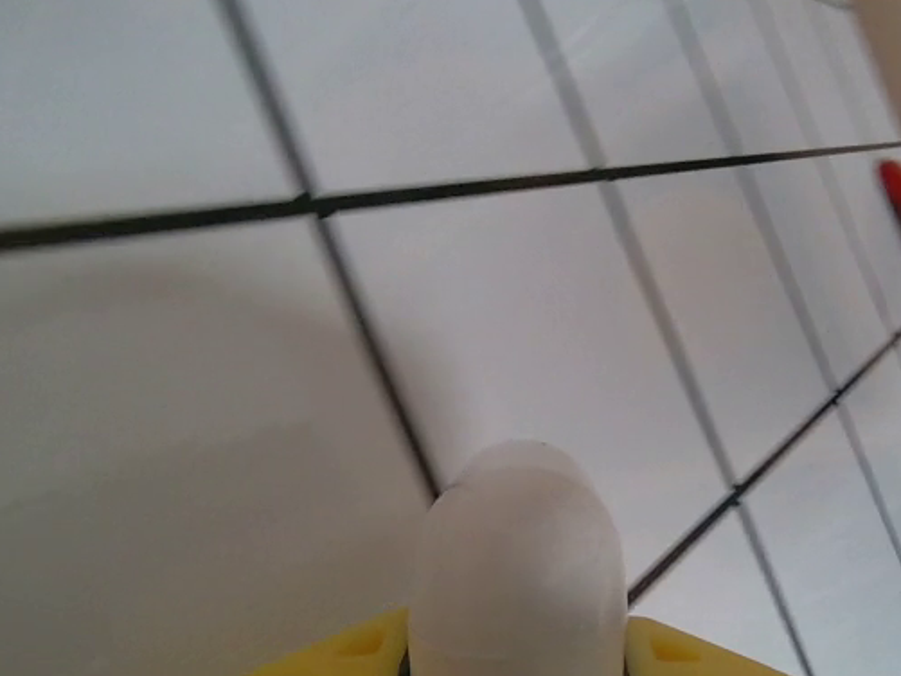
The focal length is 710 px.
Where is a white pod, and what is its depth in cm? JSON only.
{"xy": [518, 615], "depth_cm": 6.8}
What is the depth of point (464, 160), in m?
0.17
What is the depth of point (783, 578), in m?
0.21
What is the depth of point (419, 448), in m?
0.13
